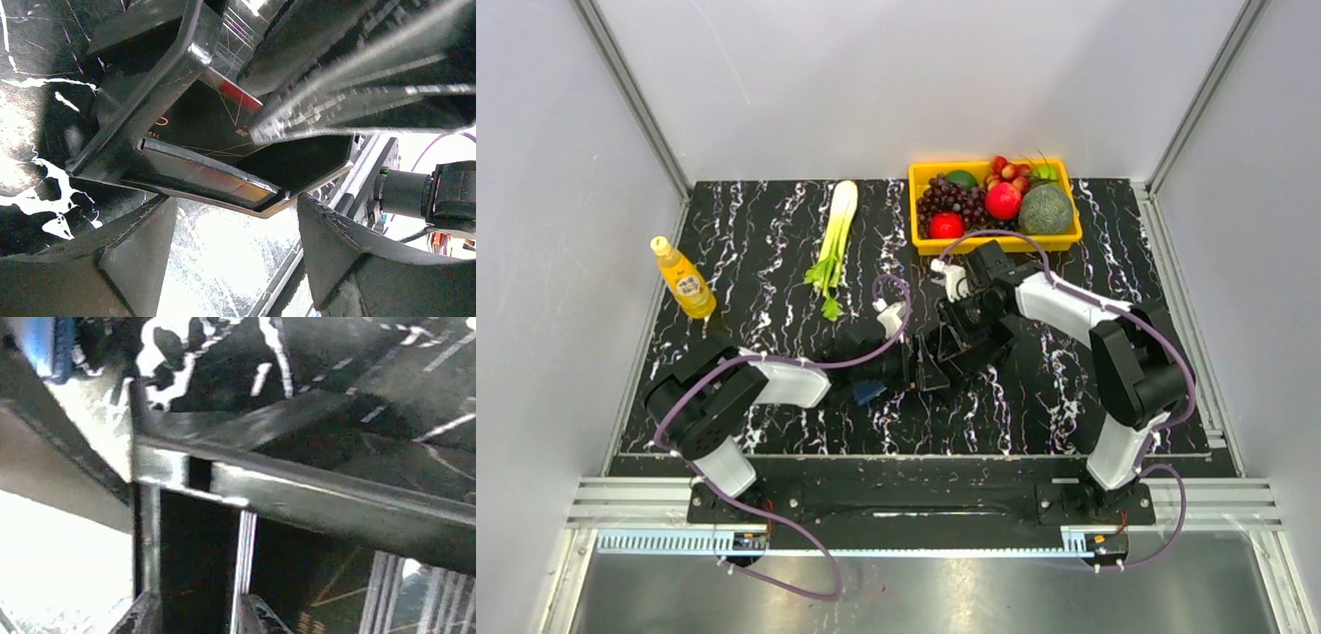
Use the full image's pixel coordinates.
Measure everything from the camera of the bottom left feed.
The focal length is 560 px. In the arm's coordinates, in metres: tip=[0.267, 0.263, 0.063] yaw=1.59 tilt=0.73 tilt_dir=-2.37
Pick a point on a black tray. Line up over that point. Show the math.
Black tray: at (389, 523)
Spot straight below the gripper: (227, 588)
Offset right in the image ≈ 0.052 m
Offset up in the image ≈ 0.042 m
Image right, in the arm's axes = (cos(yaw), sin(yaw)) = (cos(1.59), sin(1.59)) = (-0.019, 1.000)
Image up, in the arm's axes = (-sin(yaw), cos(yaw)) = (-1.000, -0.019)
Move = offset right · image right + offset up · image up = 0.052 · (-0.019, 1.000) + 0.042 · (-1.000, -0.019) = (-0.043, 0.051) m
Goal = tip + move = (0.267, 0.263) + (-0.043, 0.051) = (0.224, 0.314) m
Length of the move = √((-0.043)² + 0.051²) = 0.067 m
Lined up before the move (within 0.02 m)? 0.067 ≥ 0.02, so no
